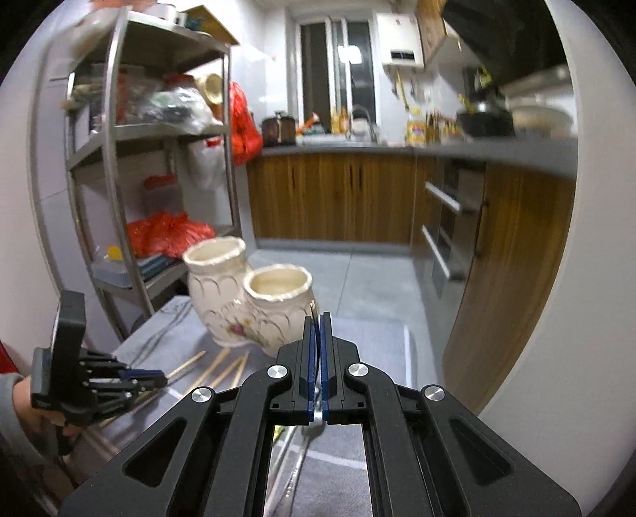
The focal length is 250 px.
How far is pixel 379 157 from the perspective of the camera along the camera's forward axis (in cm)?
145.0

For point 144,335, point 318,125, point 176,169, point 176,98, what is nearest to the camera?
point 144,335

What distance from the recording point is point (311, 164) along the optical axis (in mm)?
1563

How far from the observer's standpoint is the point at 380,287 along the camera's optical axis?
54.10 inches

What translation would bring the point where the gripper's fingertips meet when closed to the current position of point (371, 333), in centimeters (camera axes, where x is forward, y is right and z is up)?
(19.9, 7.2, -6.2)

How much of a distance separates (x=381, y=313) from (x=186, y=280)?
2.997ft

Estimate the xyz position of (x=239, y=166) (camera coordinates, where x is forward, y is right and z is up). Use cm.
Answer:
(158.3, -56.7, 69.1)

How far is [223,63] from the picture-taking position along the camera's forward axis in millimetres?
680

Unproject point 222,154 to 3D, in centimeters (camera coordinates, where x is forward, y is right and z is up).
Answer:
(103.1, -46.6, 52.5)

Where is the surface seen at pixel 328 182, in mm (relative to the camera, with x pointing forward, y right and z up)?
(1595, 66, 544)

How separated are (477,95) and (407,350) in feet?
5.907

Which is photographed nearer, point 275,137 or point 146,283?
point 146,283

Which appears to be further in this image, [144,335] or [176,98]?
[176,98]

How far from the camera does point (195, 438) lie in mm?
47

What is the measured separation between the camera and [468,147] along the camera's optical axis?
1.618ft

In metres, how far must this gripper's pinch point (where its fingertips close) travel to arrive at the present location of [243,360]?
0.207

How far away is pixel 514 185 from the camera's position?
33.3 centimetres

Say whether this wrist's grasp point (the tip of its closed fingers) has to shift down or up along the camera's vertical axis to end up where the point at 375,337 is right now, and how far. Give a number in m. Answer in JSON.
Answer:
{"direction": "down", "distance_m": 0.066}

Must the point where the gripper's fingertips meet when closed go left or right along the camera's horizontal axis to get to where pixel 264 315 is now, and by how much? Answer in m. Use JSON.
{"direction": "left", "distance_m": 0.061}

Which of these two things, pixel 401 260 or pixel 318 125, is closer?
pixel 401 260

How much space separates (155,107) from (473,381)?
43.34 inches

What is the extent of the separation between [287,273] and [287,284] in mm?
15

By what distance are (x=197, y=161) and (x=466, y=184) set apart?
107.3 cm

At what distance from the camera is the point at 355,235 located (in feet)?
5.653

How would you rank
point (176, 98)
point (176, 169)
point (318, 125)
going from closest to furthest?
point (176, 98), point (176, 169), point (318, 125)

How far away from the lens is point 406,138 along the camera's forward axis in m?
1.677

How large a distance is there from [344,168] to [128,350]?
1537 millimetres
